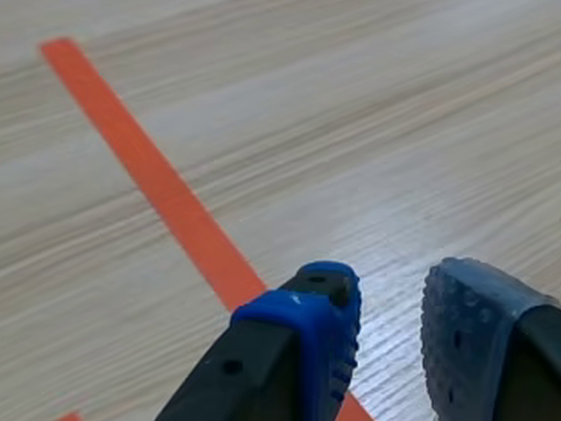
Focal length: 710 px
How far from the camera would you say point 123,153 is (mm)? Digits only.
358
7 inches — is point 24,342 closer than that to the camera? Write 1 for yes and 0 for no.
0
